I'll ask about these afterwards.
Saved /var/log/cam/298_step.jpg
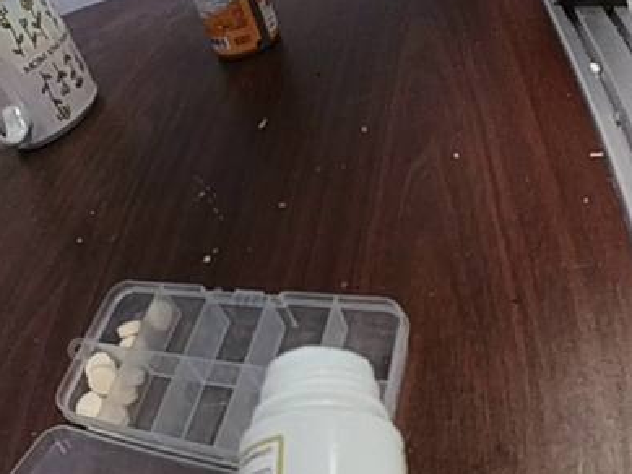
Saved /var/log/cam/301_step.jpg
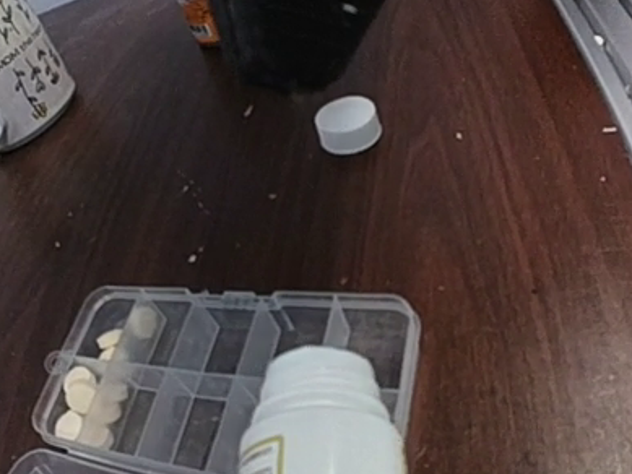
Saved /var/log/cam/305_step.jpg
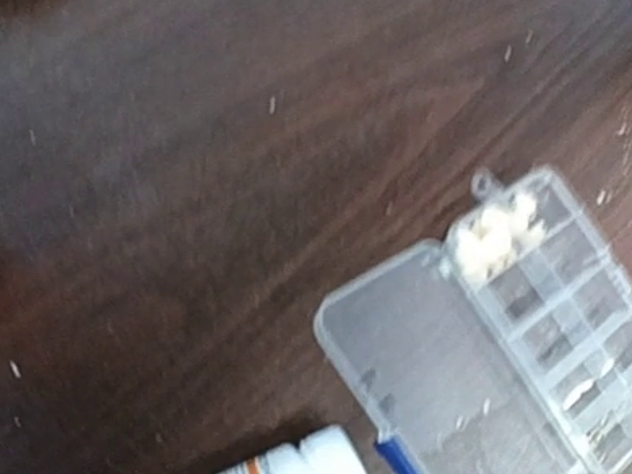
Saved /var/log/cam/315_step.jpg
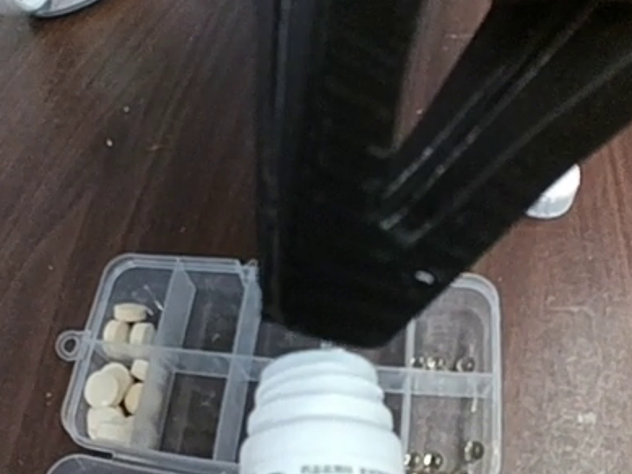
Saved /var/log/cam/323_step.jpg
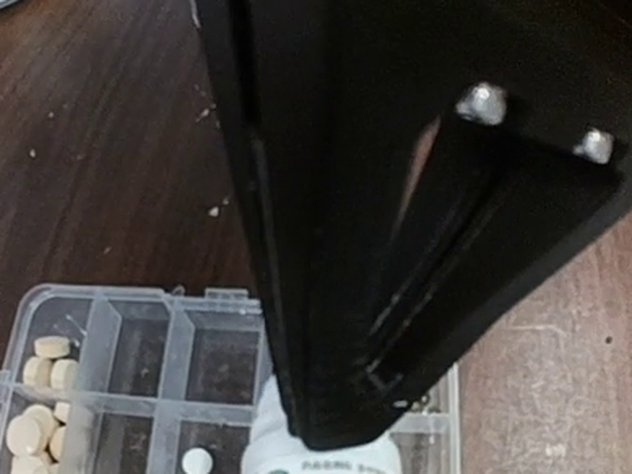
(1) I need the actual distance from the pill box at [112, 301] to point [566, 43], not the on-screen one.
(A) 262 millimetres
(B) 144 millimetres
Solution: (B)
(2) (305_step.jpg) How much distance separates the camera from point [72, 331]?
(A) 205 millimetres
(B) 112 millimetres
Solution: (A)
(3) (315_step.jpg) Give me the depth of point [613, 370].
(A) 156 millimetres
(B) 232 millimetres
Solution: (A)
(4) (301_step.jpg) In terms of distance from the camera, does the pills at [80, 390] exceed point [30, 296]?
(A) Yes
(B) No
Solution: (B)
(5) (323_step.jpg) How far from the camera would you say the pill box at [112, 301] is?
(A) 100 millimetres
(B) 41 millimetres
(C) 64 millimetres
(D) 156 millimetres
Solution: (D)
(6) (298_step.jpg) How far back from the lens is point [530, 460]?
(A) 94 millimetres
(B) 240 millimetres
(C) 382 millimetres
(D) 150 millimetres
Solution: (D)
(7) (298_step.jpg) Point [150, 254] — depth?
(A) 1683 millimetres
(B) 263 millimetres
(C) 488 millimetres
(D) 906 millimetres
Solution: (B)
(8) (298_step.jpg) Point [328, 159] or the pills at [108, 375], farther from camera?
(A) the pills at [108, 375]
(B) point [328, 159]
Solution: (B)
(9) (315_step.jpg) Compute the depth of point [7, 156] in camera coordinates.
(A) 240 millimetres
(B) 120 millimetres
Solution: (A)
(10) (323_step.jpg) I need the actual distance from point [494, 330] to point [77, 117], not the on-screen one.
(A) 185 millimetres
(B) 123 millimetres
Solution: (A)
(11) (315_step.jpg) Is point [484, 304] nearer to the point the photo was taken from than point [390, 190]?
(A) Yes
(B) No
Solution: (B)
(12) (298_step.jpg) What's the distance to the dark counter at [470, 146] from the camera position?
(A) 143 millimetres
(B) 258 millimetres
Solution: (B)
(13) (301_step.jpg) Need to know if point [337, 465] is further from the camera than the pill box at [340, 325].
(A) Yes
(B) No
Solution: (B)
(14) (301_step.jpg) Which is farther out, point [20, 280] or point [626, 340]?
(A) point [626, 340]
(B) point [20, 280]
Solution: (B)
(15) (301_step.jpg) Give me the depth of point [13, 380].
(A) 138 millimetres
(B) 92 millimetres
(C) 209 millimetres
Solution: (C)
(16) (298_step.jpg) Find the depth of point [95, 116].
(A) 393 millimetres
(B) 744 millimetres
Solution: (A)
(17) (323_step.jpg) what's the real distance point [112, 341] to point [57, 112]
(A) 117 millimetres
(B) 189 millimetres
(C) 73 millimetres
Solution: (A)
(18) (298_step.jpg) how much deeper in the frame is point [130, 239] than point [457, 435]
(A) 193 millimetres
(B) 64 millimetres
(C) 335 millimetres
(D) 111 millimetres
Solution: (D)
